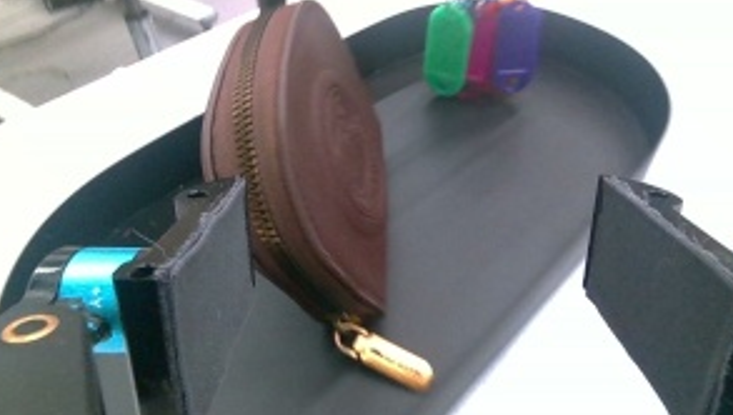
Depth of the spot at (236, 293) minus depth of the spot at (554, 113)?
-177 mm
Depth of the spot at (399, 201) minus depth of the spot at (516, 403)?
64 mm
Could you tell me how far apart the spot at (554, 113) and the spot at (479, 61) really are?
49 mm
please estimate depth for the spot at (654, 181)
243 mm
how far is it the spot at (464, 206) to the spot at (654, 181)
89 mm
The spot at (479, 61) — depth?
267 mm
